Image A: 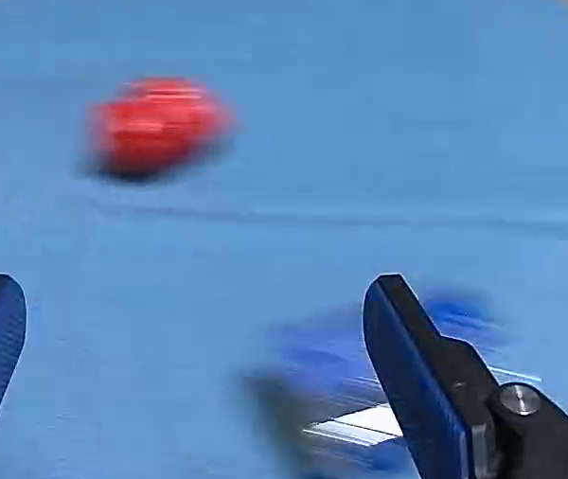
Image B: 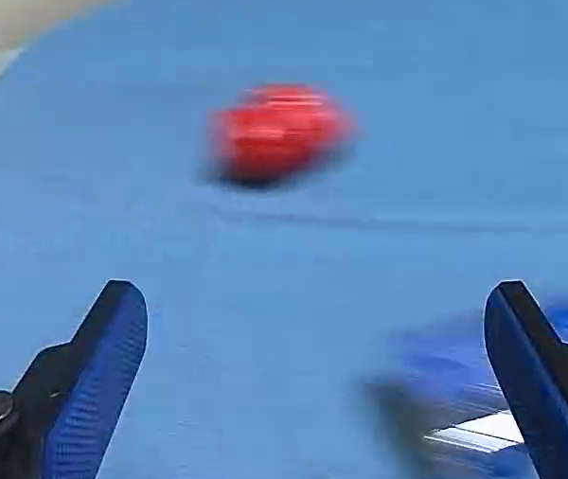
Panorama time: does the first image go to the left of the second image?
no
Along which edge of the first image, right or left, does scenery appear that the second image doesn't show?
right
